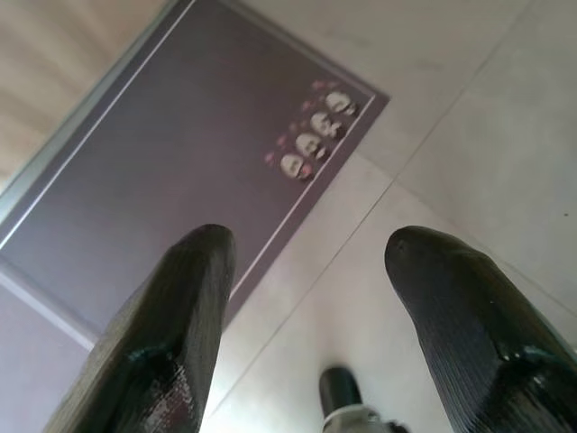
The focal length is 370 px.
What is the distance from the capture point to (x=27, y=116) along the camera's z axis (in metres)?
0.624

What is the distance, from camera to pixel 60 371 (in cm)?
67.1

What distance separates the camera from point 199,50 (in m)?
0.755

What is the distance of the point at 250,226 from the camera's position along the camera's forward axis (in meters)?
0.687

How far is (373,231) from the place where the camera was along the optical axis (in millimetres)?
681

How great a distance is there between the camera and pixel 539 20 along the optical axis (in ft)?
2.610

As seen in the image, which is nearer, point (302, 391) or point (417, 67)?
point (302, 391)

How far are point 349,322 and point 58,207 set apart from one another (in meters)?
0.602

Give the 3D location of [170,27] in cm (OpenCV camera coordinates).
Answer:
(-24.6, -38.9, 75.6)

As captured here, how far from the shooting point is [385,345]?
0.656 meters

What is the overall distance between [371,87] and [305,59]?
14.6cm

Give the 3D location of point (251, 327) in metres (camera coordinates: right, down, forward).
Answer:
(-0.068, 0.209, 0.670)

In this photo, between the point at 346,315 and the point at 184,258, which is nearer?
the point at 184,258

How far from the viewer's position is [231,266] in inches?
3.83

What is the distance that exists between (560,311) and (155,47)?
93.4 cm

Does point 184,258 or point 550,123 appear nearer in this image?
point 184,258

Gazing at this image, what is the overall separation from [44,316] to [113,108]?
0.421 metres

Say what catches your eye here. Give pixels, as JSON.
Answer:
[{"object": "dark purple mat", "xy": [170, 170]}]
